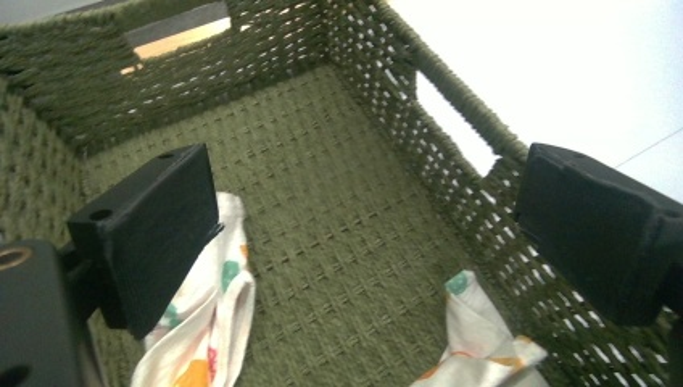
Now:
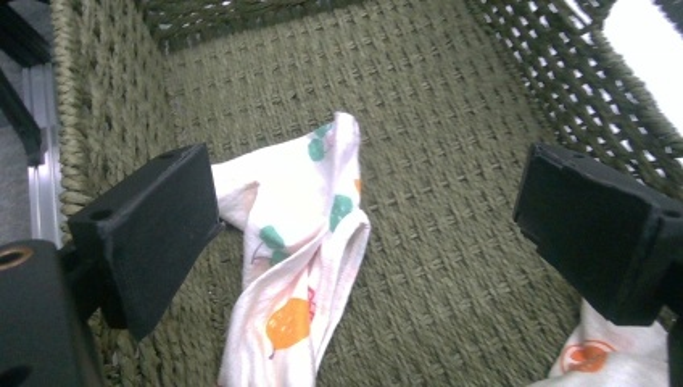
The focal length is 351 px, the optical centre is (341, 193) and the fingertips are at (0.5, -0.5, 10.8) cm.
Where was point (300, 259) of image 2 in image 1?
[195, 323]
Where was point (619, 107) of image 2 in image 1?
[443, 154]
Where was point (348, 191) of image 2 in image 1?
[235, 256]
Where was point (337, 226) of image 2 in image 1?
[227, 288]
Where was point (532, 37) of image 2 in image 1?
[384, 106]
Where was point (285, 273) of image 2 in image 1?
[182, 337]
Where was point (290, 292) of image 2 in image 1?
[192, 355]
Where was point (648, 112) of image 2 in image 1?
[456, 157]
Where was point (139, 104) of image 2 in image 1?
[42, 210]
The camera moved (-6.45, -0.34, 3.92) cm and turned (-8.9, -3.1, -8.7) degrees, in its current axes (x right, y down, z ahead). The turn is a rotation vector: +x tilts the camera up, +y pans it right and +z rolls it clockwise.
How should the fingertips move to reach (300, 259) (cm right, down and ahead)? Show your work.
Match in image 1: (195, 323)
Lens distortion: small
Without the rotation = (195, 323) rotated by (8.9, 3.1, 8.7) degrees = (209, 242)
Parallax in x = 209 − 300 = -91 px
Pixels from centre = 209 − 341 = -132 px
Depth = (focal length × move right − pixels from centre × move ahead) / parallax = (351 × (-6.45) − (-132) × 3.92) / (-91) = (-2263.95 − (-517.44)) / (-91) = -1746.51 / (-91) = 19.2 cm
Right of the camera = (x − centre x) × depth / focal length = (300 − 341) × 19.2 / 351 = -2.2 cm
Down from the camera = (y − centre y) × depth / focal length = (259 − 193) × 19.2 / 351 = 3.6 cm
From the fingertips = (right, down, depth) − fingertips = (-2.2, 3.6, 19.2) − (0.5, -0.5, 10.8) = (-2.7, 4.1, 8.4) cm
Is that point where the fingertips would close? no
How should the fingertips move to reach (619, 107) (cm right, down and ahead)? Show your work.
Match in image 1: (443, 154)
Lens distortion: small
Without the rotation = (443, 154) rotated by (8.9, 3.1, 8.7) degrees = (476, 115)
Parallax in x = 476 − 619 = -143 px
Pixels from centre = 476 − 341 = 135 px
Depth = (focal length × move right − pixels from centre × move ahead) / parallax = (351 × (-6.45) − 135 × 3.92) / (-143) = (-2263.95 − 529.2) / (-143) = -2793.15 / (-143) = 19.5 cm
Right of the camera ≈ 15.6 cm
Down from the camera ≈ -4.9 cm
From the fingertips = (right, down, depth) − fingertips = (15.6, -4.9, 19.5) − (0.5, -0.5, 10.8) = (15.1, -4.4, 8.7) cm
Is that point where the fingertips would close? no
